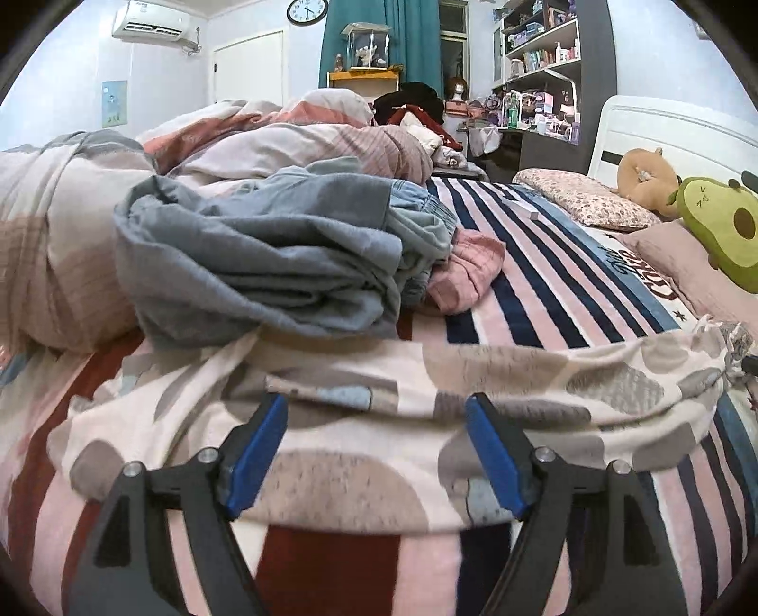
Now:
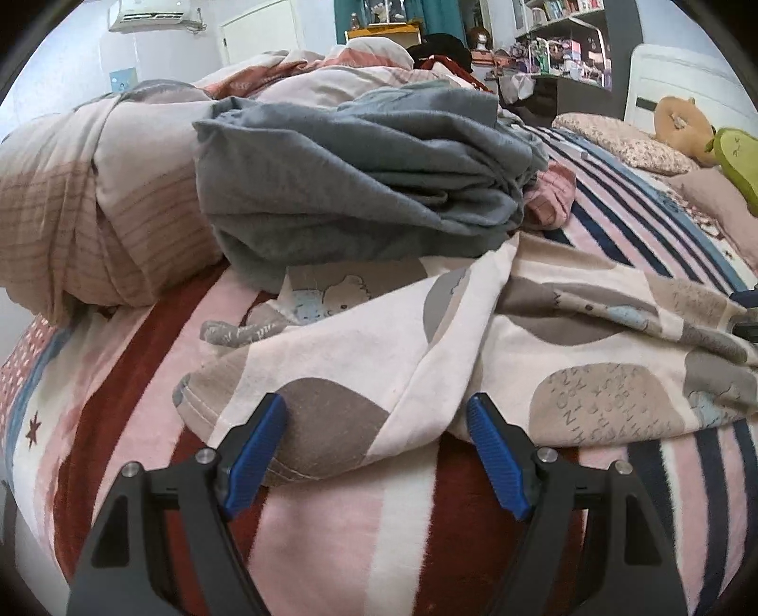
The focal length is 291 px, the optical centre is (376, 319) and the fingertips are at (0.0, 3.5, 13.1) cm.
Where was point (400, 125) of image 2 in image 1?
[264, 231]
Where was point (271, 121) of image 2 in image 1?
[160, 224]
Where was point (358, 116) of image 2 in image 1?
[228, 223]
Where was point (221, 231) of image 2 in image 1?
[138, 306]
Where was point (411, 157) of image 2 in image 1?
[273, 264]
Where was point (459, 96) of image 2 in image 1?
[349, 186]
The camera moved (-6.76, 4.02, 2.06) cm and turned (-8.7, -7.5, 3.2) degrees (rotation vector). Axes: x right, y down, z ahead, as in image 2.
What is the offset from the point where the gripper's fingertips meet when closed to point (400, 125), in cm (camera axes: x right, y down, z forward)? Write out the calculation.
Match in image 1: (264, 231)
Lens distortion: too large to triangulate
Depth ≈ 15.1 cm
Right of the camera ≈ 1.5 cm
Down from the camera ≈ -12.0 cm
From the fingertips = (right, down, depth) - fingertips = (1.5, -12.0, 15.1) - (0.0, 3.5, 13.1) = (1.5, -15.5, 2.0) cm
Would the fingertips close on that exact spot? no
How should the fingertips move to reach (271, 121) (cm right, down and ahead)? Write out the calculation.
Match in image 1: (160, 224)
Lens distortion: too large to triangulate
Depth ≈ 13.9 cm
Right of the camera ≈ -6.4 cm
Down from the camera ≈ -12.1 cm
From the fingertips = (right, down, depth) - fingertips = (-6.4, -12.1, 13.9) - (0.0, 3.5, 13.1) = (-6.4, -15.6, 0.8) cm
Would the fingertips close on that exact spot? no
